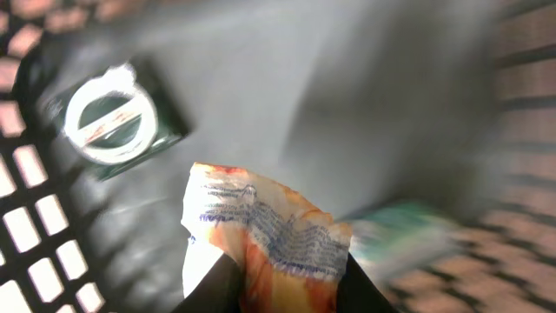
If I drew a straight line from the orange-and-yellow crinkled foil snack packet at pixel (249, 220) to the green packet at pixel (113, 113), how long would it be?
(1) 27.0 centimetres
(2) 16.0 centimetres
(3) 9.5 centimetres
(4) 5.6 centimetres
2

